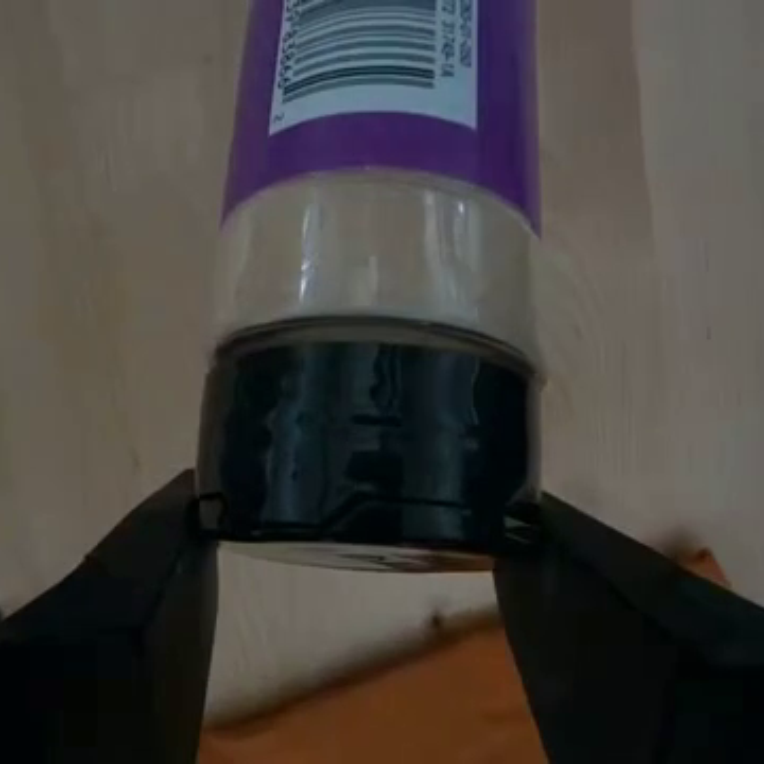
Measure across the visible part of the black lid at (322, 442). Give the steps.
Real size ≈ 4.1 cm
Edges: (199, 436), (536, 453)
Size in the image = sqrt((536 - 199)^2 + (453 - 436)^2) = 337 px
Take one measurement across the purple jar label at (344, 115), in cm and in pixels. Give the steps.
Real size ≈ 3.9 cm
Edges: (236, 115), (535, 115)
Size in the image = 535 - 236 = 299 px
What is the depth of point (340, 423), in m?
0.07
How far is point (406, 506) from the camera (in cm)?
7.3
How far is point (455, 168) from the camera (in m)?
0.08
